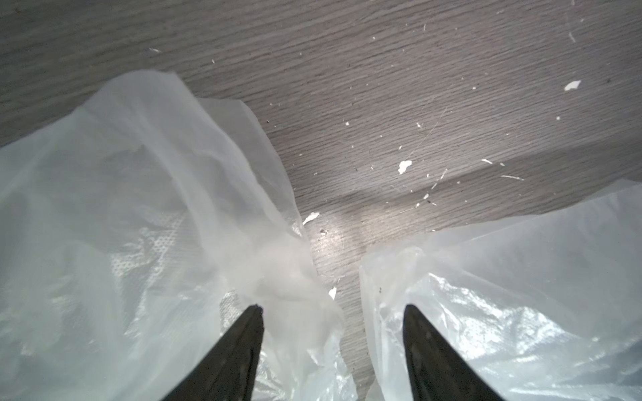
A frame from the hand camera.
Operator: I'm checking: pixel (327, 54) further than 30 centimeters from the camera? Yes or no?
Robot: no
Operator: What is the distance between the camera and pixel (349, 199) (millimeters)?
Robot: 156 millimeters
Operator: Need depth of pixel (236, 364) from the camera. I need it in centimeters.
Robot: 6.9 centimeters
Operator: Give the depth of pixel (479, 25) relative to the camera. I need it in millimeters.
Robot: 144 millimeters
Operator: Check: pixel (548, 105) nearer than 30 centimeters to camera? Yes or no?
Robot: yes
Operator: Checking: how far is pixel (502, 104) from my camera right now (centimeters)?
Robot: 15.6 centimeters
